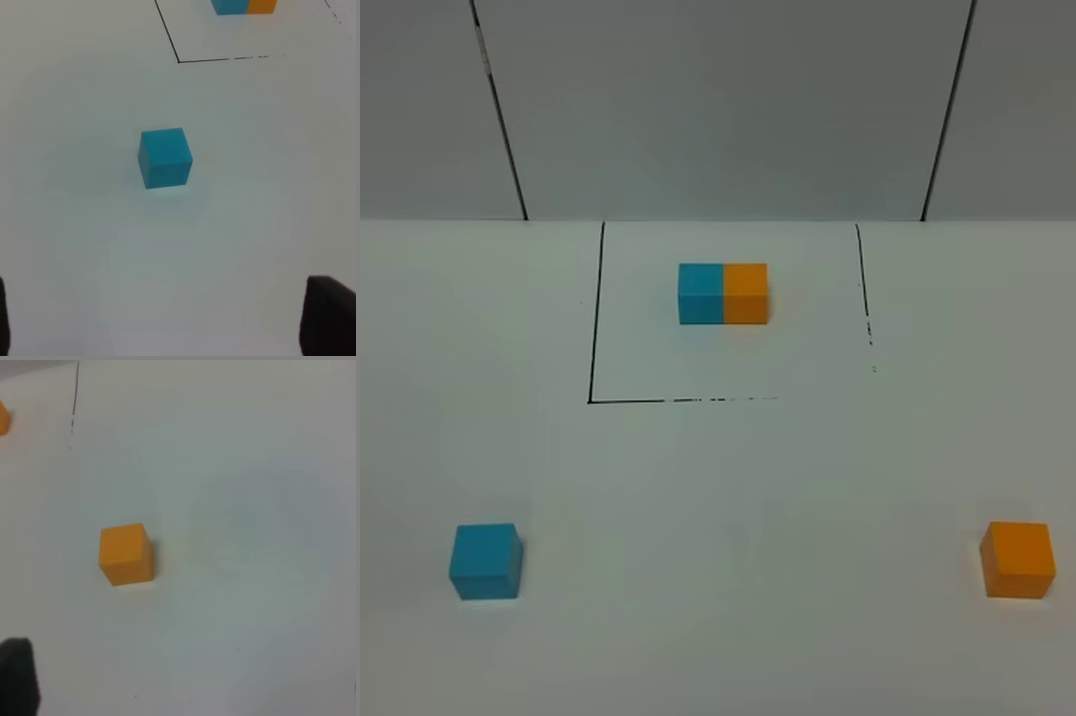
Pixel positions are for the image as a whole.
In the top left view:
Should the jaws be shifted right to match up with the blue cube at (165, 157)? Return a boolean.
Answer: True
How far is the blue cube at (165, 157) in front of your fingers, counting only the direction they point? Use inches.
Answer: 10
